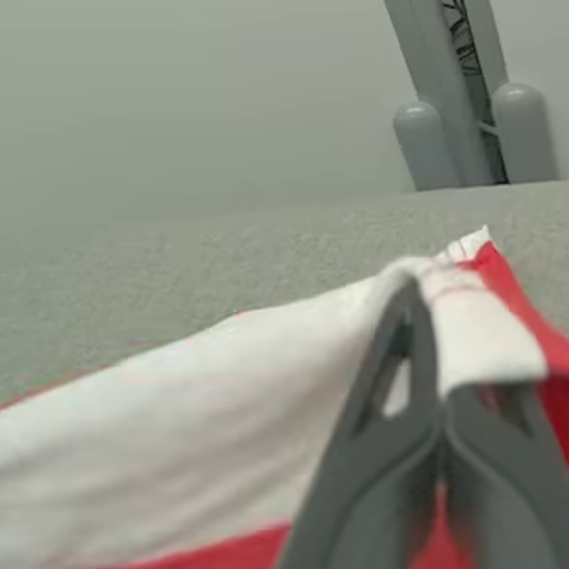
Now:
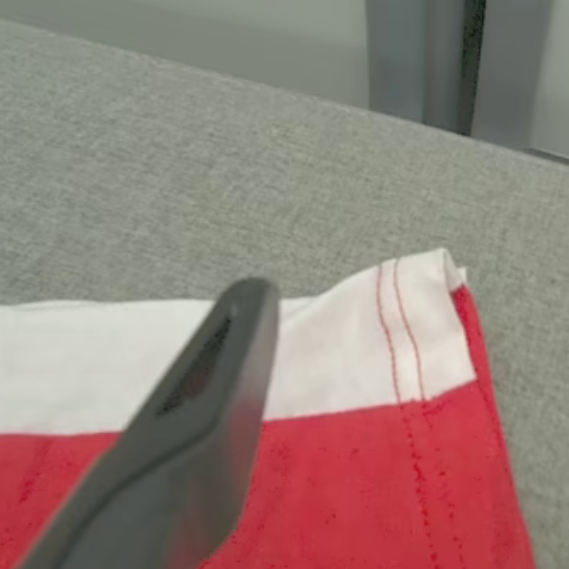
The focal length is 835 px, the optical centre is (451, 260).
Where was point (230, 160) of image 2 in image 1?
[329, 233]
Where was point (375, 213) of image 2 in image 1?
[429, 230]
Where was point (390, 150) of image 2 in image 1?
[431, 196]
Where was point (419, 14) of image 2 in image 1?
[451, 160]
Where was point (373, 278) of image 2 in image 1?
[437, 260]
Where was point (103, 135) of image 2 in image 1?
[245, 245]
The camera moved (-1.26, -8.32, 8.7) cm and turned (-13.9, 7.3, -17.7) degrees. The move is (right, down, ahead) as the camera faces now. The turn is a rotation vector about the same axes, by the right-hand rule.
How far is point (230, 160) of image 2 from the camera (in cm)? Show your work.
Same point in image 1: (329, 233)
Lens distortion: small
With the camera's turn undone = (329, 233) rotated by (13.9, -7.3, 17.7) degrees = (259, -33)
Parallax in y = -33 - 160 = -193 px
Pixels from centre = -33 - 260 = -293 px
Depth = (focal length · move down - pixels from centre · move ahead) / parallax = (835 · (-8.32) - (-293) · 8.7) / (-193) = (-6947.2 - (-2549.1)) / (-193) = -4398.1 / (-193) = 22.8 cm
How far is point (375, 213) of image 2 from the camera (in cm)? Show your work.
Same point in image 1: (429, 230)
Lens distortion: small
With the camera's turn undone = (429, 230) rotated by (13.9, -7.3, 17.7) degrees = (363, 0)
Parallax in y = 0 - 213 = -213 px
Pixels from centre = 0 - 260 = -260 px
Depth = (focal length · move down - pixels from centre · move ahead) / parallax = (835 · (-8.32) - (-260) · 8.7) / (-213) = (-6947.2 - (-2262)) / (-213) = -4685.2 / (-213) = 22.0 cm
